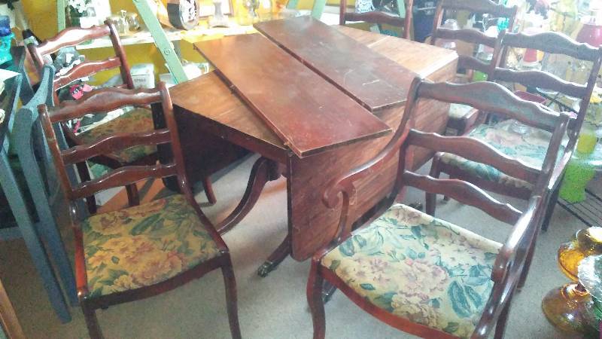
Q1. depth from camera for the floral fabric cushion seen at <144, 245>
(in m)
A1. 1.98 metres

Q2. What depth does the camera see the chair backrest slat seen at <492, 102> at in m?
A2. 1.86 metres

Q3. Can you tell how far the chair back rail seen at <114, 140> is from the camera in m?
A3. 2.03 metres

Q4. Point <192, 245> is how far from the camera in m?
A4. 1.98 metres

